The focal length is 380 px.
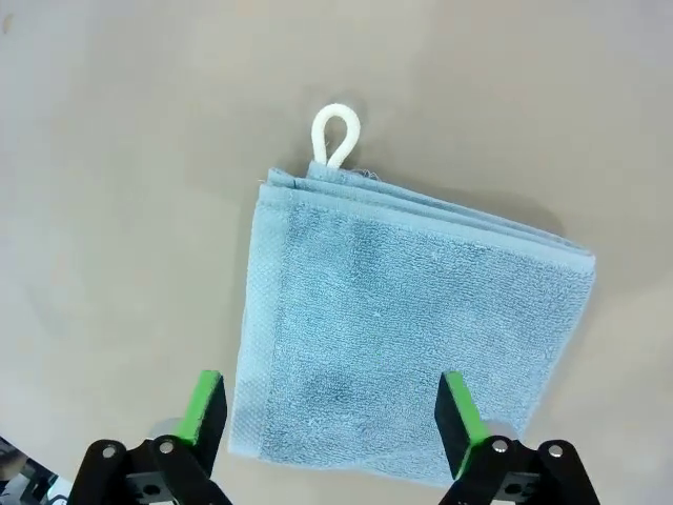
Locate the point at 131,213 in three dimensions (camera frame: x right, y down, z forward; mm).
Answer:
(-126, -29, 209)

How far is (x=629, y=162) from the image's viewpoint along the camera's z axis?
0.17 m

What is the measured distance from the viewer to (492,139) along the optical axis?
173 mm

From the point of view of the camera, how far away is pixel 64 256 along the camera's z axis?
0.742 ft

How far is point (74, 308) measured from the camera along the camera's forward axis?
241 millimetres

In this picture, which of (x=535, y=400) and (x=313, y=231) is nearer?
(x=313, y=231)

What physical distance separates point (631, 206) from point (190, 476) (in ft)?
0.80

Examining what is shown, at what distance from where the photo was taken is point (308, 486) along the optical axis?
0.890ft

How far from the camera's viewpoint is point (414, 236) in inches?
6.98

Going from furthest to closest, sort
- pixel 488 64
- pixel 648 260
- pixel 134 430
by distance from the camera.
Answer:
pixel 134 430, pixel 648 260, pixel 488 64

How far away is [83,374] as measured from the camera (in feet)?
0.86

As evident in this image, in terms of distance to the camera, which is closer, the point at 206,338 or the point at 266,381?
the point at 266,381

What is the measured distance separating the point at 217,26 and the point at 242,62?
0.03m

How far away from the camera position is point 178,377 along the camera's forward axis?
24.7cm

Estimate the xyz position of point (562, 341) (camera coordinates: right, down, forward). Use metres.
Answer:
(0.127, 0.046, 0.187)

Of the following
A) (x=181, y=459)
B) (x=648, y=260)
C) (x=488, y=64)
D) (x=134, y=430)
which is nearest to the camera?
(x=181, y=459)

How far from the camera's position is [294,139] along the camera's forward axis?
0.18 metres

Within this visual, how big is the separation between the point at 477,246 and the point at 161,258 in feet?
0.59

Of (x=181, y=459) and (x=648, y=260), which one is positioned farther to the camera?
(x=648, y=260)

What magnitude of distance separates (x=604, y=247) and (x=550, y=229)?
40mm

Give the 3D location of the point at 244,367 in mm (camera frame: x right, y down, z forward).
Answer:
(-54, 62, 211)

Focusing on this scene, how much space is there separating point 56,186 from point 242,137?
147 millimetres

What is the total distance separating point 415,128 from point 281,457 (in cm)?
20.5
